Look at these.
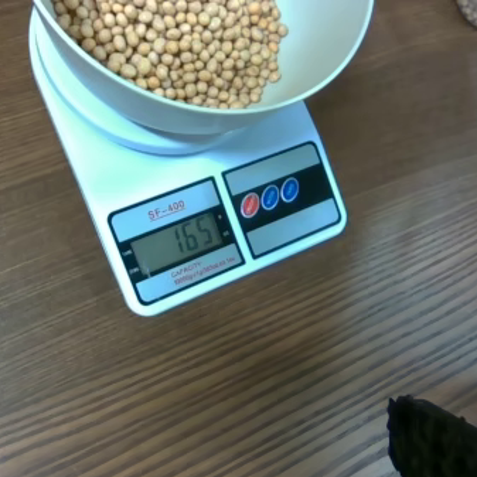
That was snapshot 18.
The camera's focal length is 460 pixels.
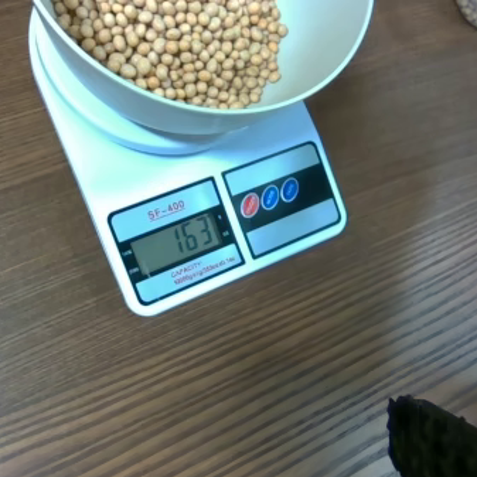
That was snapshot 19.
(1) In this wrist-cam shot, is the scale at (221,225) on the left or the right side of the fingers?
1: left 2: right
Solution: 2
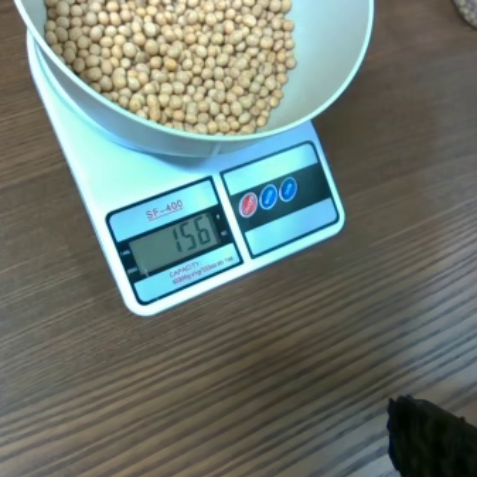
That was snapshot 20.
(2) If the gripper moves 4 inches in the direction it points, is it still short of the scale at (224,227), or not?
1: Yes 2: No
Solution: 1
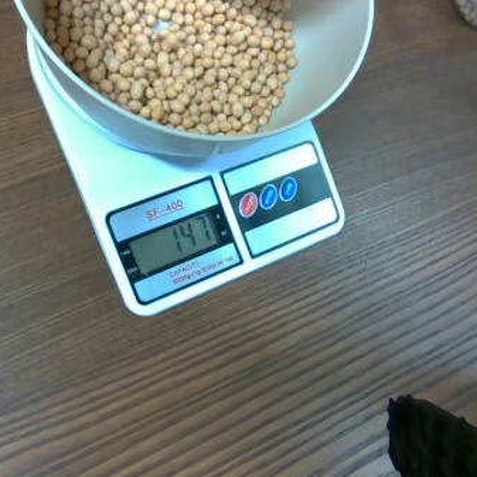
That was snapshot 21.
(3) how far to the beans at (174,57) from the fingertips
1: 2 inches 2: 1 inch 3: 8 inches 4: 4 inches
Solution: 3
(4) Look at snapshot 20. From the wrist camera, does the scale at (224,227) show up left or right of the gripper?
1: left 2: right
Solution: 2
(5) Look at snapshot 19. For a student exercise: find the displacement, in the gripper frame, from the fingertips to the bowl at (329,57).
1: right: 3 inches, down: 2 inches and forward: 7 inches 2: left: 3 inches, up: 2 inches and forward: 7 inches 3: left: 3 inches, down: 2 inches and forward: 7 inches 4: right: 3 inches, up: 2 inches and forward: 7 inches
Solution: 4
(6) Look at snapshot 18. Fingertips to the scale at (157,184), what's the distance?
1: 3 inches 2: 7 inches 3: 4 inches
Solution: 2
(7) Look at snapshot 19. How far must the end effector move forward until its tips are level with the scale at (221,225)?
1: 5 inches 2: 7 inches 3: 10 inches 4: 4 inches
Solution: 2
